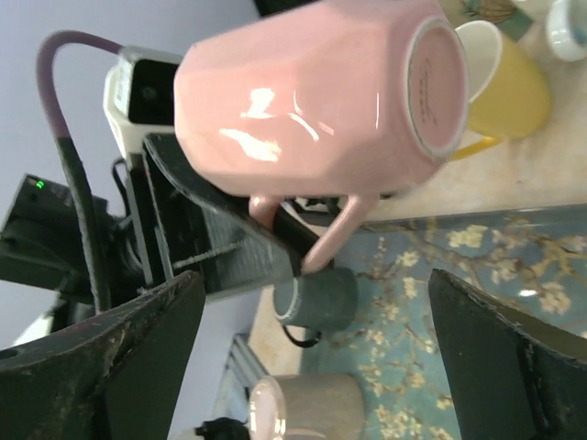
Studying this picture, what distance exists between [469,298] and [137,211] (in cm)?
18.6

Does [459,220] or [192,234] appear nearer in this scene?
[192,234]

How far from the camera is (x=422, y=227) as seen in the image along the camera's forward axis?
0.45 m

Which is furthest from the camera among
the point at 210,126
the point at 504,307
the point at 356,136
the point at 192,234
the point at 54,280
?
the point at 54,280

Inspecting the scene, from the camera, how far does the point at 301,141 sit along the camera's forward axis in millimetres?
136

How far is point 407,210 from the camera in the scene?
1.581 feet

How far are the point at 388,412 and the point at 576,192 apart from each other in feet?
0.98

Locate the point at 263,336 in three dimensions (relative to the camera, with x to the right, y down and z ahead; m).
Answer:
(-0.054, 0.217, 0.743)

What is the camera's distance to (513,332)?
0.08 metres

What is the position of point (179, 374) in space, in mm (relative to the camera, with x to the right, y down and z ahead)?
(-35, 48, 127)

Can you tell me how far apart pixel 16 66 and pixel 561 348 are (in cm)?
73.2

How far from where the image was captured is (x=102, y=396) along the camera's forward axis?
8.4 centimetres

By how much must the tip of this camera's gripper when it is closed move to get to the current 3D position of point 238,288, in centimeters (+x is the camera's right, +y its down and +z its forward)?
(-3.6, 1.2, 5.0)

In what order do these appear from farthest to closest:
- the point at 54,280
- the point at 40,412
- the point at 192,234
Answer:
the point at 54,280, the point at 192,234, the point at 40,412

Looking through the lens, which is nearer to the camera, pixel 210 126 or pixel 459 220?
pixel 210 126

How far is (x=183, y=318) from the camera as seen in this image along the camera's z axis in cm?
13.1

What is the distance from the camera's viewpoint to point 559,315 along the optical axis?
29.9 centimetres

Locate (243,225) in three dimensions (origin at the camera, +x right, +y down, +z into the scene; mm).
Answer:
(-23, 3, 192)

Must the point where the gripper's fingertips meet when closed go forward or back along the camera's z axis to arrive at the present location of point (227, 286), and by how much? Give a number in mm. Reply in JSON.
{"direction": "forward", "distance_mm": 57}

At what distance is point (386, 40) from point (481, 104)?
0.756ft

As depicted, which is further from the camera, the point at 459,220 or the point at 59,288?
the point at 459,220

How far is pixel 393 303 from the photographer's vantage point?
1.516ft

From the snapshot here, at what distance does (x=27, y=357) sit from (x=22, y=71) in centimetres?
67.3

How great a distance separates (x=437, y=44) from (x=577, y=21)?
24.9 cm

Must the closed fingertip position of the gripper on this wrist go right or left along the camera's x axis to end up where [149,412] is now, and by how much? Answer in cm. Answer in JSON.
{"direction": "left", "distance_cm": 4.6}

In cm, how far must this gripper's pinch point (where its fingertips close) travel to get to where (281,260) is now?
3.2

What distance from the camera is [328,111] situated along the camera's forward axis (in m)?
0.12
